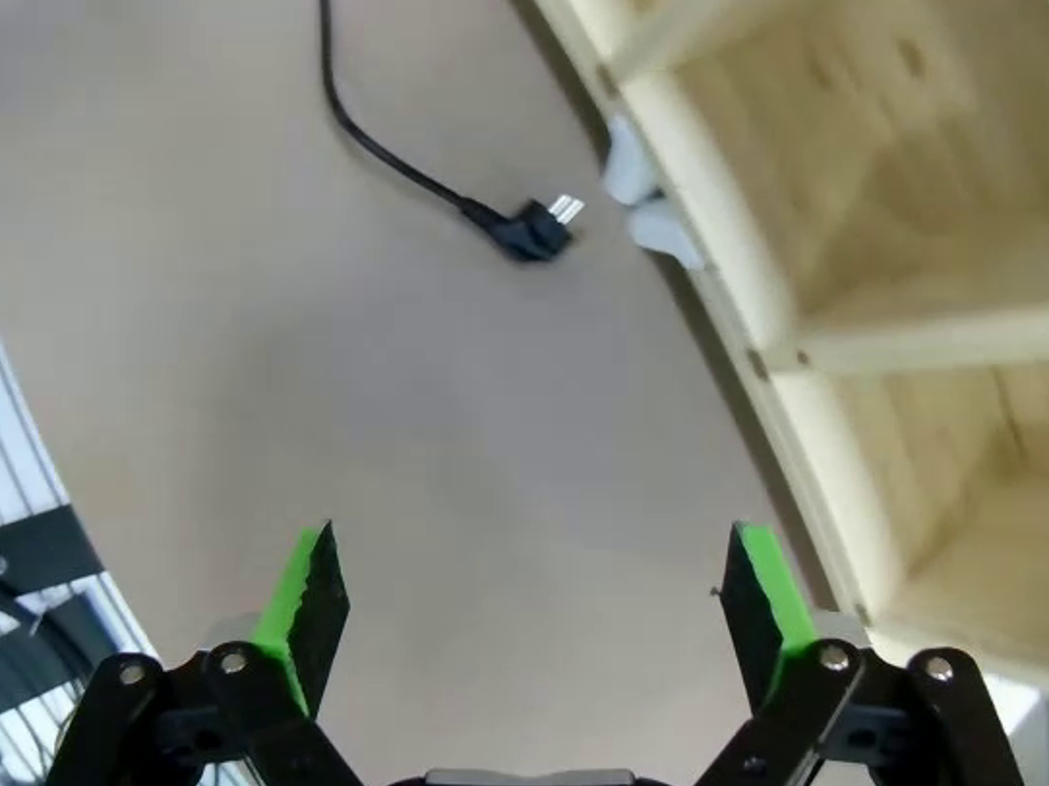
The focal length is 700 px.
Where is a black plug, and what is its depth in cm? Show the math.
Position in the image: (533, 235)
Edge pixels: (521, 207), (523, 259)
Apparent size = √((523 - 521)² + (259 - 207)²) = 52 px
Physical size ≈ 3.1 cm
Depth = focal length × physical size / apparent size = 700 × 3.1 / 52 = 41.7 cm
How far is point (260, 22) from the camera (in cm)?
40.3
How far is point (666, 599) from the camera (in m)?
0.443
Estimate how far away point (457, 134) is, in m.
0.430
